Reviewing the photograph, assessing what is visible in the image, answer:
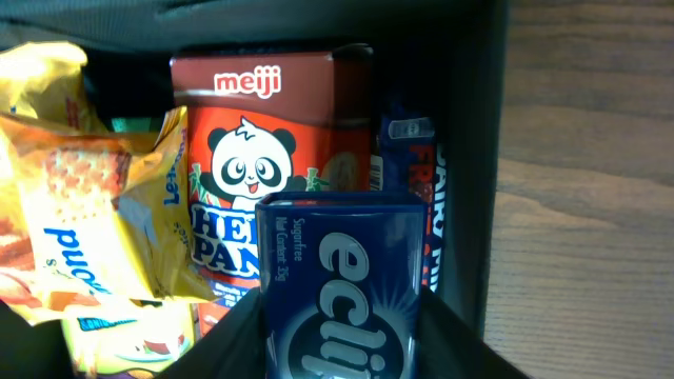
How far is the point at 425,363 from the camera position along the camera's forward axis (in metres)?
0.073

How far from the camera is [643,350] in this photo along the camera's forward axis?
0.160 m

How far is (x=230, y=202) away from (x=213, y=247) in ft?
0.065

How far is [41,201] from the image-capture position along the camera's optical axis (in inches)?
3.79

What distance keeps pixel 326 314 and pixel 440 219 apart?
0.070 m

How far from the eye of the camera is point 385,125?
120 mm

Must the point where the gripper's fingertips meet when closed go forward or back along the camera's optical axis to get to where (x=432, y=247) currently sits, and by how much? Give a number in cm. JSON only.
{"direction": "forward", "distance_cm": 3.5}

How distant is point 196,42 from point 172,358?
14.0cm

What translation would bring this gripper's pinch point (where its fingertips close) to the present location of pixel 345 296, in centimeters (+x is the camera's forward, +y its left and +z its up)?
(-2.0, -0.3, 1.1)

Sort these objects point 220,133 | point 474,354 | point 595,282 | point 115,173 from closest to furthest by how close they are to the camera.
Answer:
point 474,354 → point 115,173 → point 220,133 → point 595,282

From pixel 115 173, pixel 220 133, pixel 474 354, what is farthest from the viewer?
pixel 220 133

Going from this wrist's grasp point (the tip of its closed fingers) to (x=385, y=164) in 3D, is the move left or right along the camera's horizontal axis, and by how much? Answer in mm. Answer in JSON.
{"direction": "right", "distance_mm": 19}

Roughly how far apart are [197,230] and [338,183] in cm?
5.6

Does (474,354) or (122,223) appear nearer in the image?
(474,354)

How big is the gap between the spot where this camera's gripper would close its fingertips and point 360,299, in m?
0.024

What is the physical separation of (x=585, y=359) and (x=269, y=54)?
0.200m

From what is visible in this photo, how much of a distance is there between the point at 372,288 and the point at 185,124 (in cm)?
8.7

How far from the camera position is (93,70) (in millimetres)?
131

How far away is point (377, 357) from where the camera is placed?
0.076 metres

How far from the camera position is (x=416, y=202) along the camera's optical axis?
0.073m

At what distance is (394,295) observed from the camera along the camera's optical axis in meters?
0.074

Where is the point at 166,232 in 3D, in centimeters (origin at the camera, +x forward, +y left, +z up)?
(11.3, 5.5, -1.5)

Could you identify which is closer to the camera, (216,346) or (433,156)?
(216,346)

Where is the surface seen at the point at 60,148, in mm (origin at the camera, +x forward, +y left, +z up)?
(97, 78, 11)

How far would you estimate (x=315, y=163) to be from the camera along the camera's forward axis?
11.5 cm

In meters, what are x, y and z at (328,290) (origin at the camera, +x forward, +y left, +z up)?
(0.075, 0.001, -0.022)
